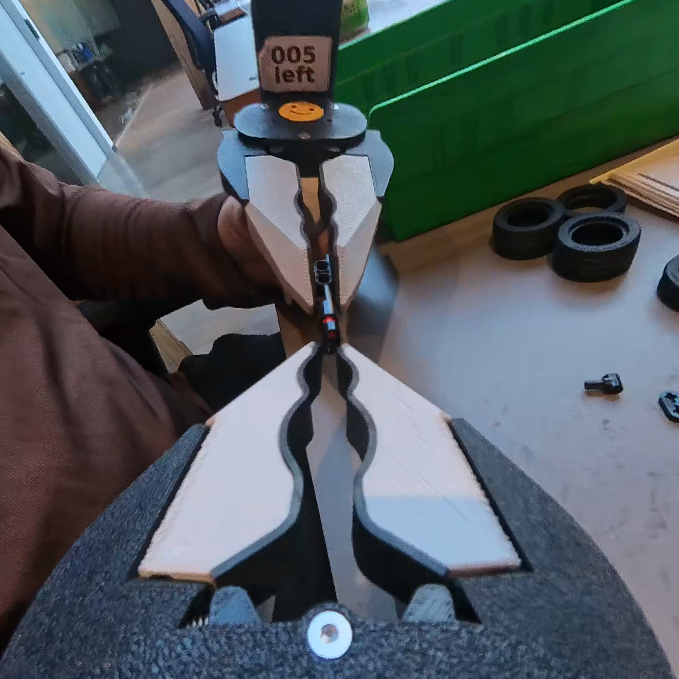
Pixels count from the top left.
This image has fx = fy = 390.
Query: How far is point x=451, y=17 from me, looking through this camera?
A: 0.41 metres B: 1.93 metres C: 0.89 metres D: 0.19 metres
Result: A
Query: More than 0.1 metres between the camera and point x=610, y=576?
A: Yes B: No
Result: B
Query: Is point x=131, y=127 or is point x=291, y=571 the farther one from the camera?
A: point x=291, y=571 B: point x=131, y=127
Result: B
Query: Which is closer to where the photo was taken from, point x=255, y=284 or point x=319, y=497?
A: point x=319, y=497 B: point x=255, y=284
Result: A
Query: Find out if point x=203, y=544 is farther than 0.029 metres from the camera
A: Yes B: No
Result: A
